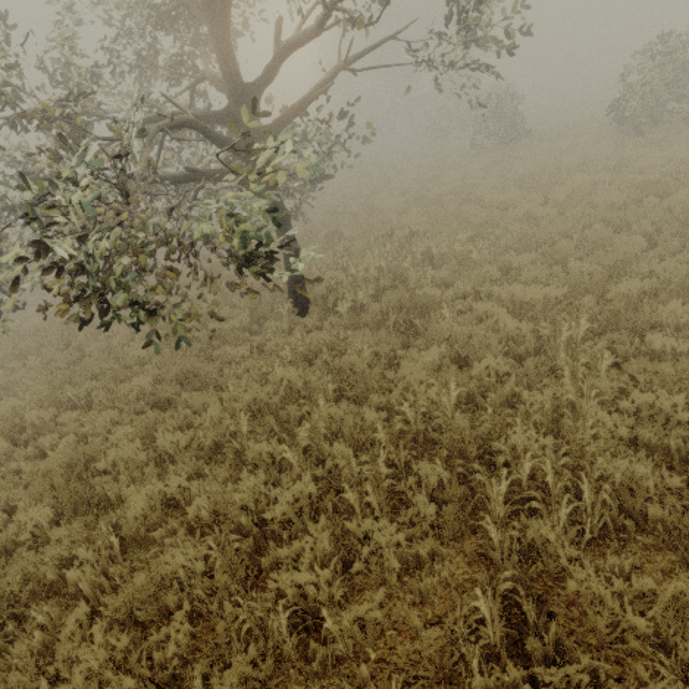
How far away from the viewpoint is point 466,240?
11.7m

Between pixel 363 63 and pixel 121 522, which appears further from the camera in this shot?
pixel 363 63

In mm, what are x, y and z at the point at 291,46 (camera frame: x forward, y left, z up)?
(8460, 978, 5300)

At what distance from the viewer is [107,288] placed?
4.87 m

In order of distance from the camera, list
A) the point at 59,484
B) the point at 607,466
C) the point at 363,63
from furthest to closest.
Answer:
the point at 363,63, the point at 59,484, the point at 607,466

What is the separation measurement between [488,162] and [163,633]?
22.2 metres

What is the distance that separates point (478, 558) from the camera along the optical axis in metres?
4.31

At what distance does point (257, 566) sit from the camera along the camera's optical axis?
4.59m

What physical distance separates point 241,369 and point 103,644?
4.59 m

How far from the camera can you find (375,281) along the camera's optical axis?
9963 mm

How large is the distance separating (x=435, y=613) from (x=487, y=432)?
1901 mm

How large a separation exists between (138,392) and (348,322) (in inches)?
164

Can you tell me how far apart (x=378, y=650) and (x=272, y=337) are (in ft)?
20.9

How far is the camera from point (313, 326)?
9657 millimetres

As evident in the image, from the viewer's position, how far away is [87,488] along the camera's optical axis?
18.9 feet

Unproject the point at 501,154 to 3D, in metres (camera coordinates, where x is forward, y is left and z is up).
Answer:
(22.47, -7.04, 8.62)

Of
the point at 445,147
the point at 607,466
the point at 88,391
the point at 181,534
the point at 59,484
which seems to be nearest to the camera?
the point at 607,466

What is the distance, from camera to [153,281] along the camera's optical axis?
15.8 m

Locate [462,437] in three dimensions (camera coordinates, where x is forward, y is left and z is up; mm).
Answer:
(5152, -1233, -997)

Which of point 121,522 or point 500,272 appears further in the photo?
point 500,272

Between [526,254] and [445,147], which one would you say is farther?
[445,147]

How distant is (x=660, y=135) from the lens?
58.0 ft
